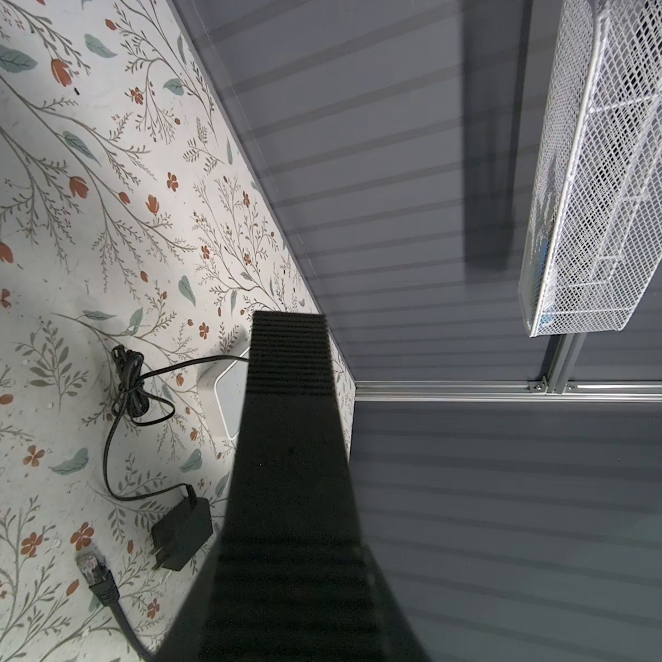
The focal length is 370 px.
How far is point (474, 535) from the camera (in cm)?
77.8
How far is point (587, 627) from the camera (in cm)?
64.8
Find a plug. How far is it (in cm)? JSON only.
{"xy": [182, 529], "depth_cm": 31.3}
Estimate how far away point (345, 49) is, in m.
0.42
